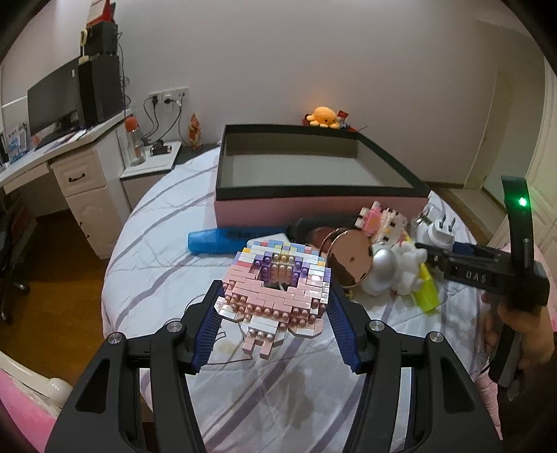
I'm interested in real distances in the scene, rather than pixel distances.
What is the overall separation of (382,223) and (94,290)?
1.314 meters

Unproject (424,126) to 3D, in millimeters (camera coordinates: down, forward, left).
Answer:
(-968, 1476, -1418)

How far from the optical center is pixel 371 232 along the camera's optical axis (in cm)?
19.7

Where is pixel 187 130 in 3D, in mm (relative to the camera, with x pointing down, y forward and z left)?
(-613, 1162, 535)

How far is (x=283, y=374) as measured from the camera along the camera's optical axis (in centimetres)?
12.5

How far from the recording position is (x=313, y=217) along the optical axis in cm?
21.3

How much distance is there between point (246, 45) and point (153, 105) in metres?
0.651

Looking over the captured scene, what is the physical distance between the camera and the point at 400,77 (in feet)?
3.747

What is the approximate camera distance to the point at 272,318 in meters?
0.087

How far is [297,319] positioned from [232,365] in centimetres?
7.9

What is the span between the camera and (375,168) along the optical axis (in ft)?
1.170

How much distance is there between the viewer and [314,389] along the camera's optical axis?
11.6cm

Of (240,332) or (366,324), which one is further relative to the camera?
(240,332)

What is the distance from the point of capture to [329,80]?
1.129m

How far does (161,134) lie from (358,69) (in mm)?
1381

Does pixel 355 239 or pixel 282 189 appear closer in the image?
pixel 355 239

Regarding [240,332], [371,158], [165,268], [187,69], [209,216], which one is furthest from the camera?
[187,69]
